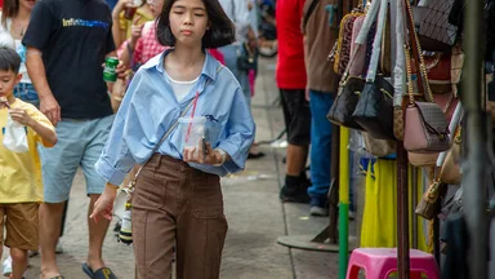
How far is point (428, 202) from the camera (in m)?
10.17
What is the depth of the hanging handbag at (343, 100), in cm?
1001.0
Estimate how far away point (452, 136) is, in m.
9.42
